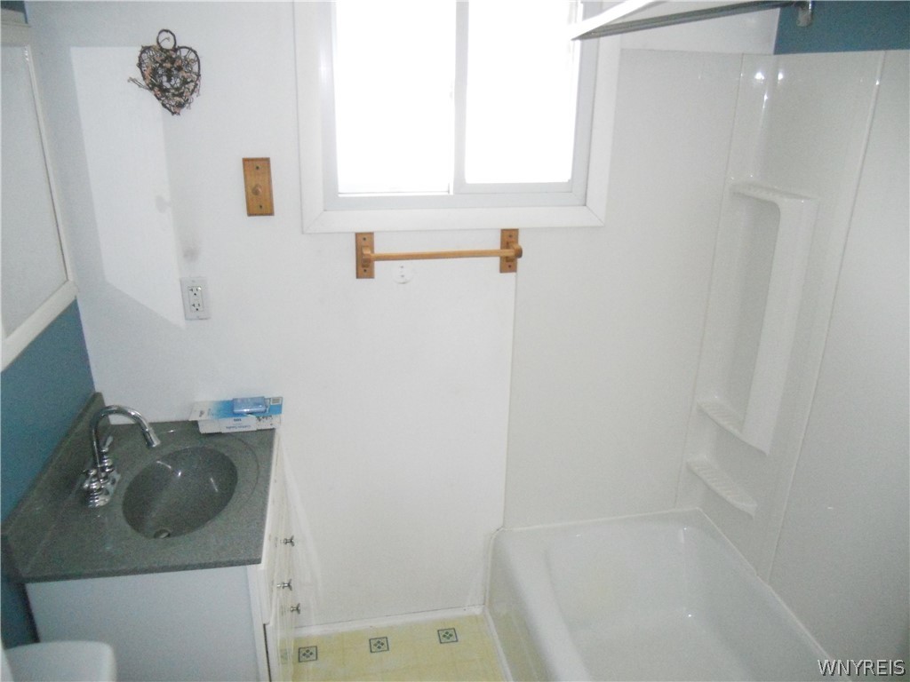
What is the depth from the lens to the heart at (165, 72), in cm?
167.4
